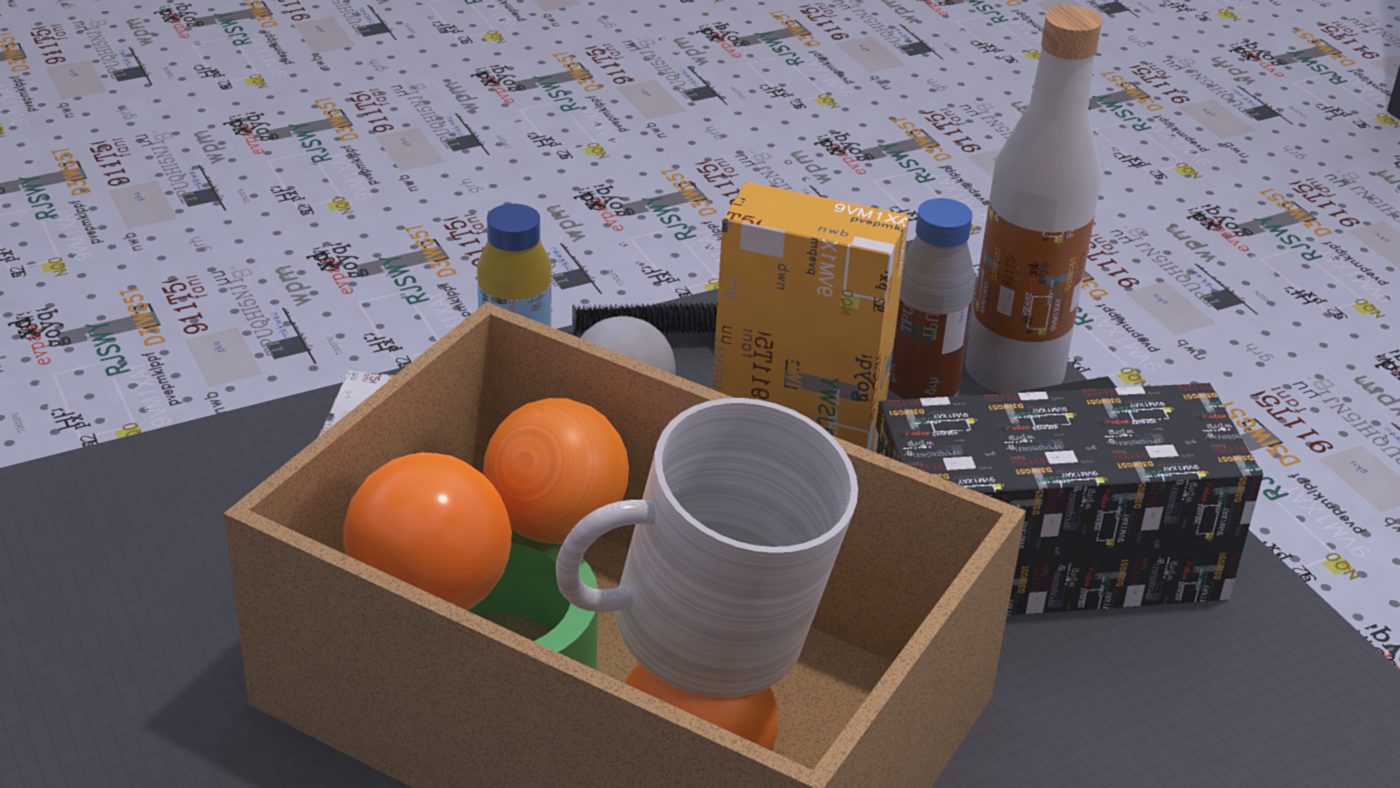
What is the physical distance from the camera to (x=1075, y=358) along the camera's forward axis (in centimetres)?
234.6

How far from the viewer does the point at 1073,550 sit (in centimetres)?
101.5

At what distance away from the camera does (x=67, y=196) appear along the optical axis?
2535 mm

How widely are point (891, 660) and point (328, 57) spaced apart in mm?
2050

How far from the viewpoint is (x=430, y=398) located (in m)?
1.001

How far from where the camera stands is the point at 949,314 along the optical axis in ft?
3.669

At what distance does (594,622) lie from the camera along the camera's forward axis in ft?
3.135

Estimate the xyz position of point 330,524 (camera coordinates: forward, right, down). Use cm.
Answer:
(96.0, -17.6, 6.2)

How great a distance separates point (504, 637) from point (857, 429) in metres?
0.292

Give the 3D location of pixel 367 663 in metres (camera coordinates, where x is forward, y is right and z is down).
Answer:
(0.895, -0.148, 0.120)

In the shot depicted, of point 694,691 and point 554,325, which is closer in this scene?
point 694,691

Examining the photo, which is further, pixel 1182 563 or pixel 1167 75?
pixel 1167 75

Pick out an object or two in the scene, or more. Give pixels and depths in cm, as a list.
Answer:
- box (809, 306): 102.9 cm

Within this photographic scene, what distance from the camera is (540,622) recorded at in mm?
1014

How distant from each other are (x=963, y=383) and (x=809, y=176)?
148.1 centimetres

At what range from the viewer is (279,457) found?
3.658 feet

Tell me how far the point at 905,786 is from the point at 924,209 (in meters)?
0.347

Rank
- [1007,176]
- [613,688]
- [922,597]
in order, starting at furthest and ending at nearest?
[1007,176] > [922,597] > [613,688]
